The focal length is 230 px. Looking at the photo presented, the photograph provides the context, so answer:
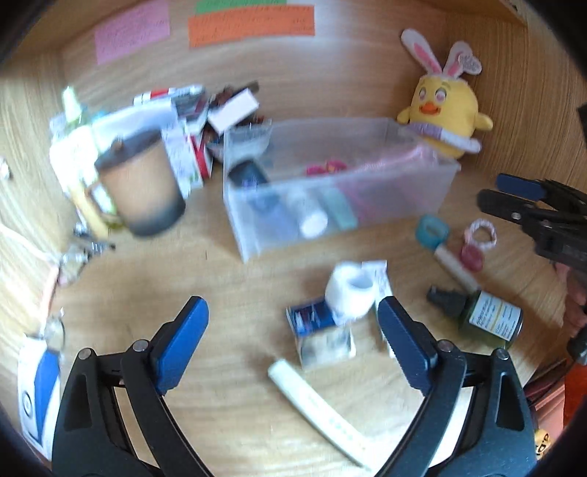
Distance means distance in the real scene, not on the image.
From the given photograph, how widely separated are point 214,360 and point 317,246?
0.143m

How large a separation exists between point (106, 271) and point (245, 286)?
0.617 ft

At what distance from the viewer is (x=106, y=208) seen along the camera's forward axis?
0.724 ft

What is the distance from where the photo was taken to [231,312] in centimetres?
17.6

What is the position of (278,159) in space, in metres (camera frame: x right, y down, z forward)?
(-0.022, -0.115, 0.320)

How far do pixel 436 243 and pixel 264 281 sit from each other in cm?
18.1

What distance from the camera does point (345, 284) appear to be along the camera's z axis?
15.5cm

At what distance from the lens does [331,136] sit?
0.307m

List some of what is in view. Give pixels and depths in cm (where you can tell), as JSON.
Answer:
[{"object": "small blue box", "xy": [316, 317], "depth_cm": 16.3}, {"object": "brown mug", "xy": [141, 183], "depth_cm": 19.2}, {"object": "green bottle", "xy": [488, 317]}, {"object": "white tube", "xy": [316, 400], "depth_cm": 11.8}, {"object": "clear plastic bin", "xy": [422, 190]}, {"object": "white tape roll", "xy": [350, 292], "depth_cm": 14.9}]

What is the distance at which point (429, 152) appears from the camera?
23.6 cm

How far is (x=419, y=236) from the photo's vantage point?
8.65 inches

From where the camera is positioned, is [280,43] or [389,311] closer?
[389,311]

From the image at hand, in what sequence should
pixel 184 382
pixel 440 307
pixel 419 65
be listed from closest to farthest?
pixel 184 382
pixel 440 307
pixel 419 65

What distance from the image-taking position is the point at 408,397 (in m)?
0.116

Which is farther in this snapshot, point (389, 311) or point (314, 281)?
point (314, 281)

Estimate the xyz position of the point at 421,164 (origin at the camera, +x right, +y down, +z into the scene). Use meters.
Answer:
(0.131, -0.074, 0.195)

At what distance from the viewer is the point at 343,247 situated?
0.222 metres

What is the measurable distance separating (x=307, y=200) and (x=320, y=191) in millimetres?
13
